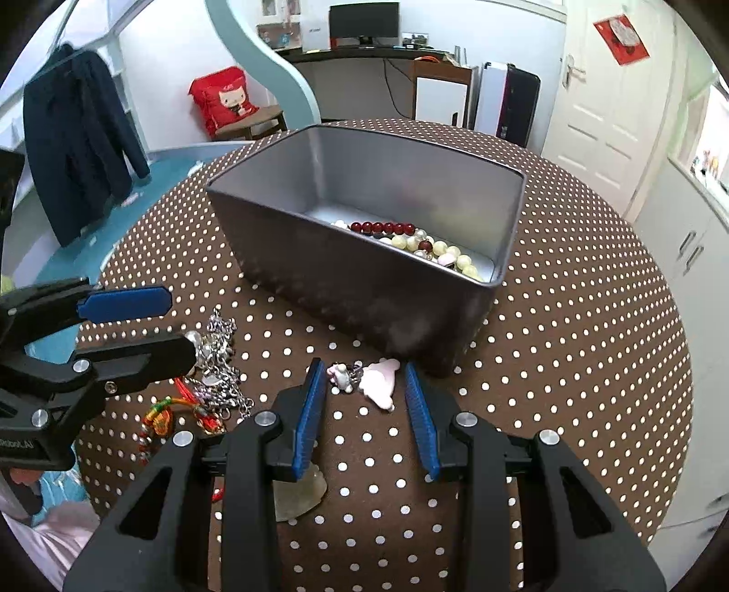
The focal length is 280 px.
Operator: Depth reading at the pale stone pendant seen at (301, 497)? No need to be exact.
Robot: Depth: 91 mm.
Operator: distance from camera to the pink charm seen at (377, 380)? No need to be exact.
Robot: About 123 mm from the camera.
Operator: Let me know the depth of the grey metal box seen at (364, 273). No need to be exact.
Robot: The depth is 99 mm.
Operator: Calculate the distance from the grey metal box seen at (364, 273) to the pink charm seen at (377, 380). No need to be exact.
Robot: roughly 52 mm
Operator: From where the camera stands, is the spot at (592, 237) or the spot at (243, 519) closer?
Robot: The spot at (243, 519) is the nearer one.
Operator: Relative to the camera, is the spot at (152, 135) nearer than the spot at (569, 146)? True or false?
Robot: True.
